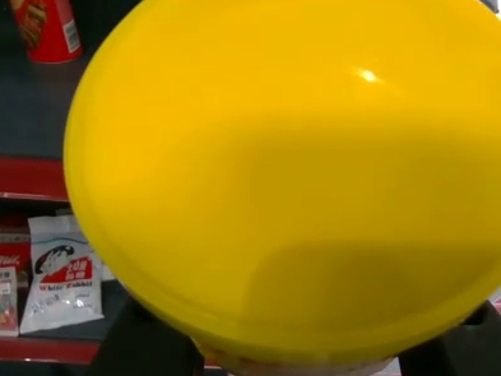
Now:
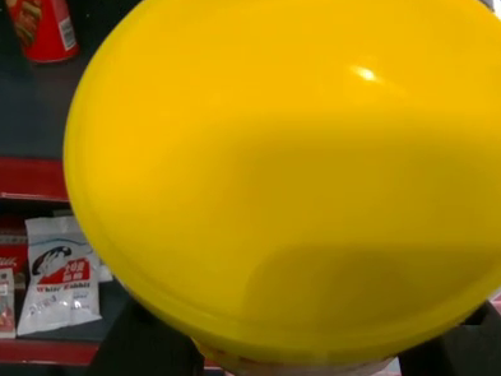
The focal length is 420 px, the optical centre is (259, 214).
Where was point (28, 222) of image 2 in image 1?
[31, 220]
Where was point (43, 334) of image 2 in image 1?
[46, 333]
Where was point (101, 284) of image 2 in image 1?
[103, 283]
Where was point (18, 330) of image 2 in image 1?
[21, 328]
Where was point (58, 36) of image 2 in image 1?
[62, 38]
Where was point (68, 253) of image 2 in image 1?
[70, 251]
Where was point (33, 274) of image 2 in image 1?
[36, 273]
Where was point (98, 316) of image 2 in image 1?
[100, 315]
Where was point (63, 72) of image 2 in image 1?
[66, 71]
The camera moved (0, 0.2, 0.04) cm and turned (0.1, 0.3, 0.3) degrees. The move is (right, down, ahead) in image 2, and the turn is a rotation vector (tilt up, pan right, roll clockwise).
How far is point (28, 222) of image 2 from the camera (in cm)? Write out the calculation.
Match in image 1: (31, 220)
Lens distortion: small
With the camera's turn undone = (31, 220) rotated by (-0.1, -0.3, -0.3) degrees = (28, 222)
Disparity in x = 28 − 28 = 0 px, too small to triangulate
Depth by eye ≈ 78.1 cm
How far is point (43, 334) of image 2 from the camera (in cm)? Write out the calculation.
Match in image 1: (46, 333)
Lens distortion: small
With the camera's turn undone = (46, 333) rotated by (-0.1, -0.3, -0.3) degrees = (44, 335)
Disparity in x = 44 − 43 = 1 px, too small to triangulate
Depth by eye ≈ 70.9 cm
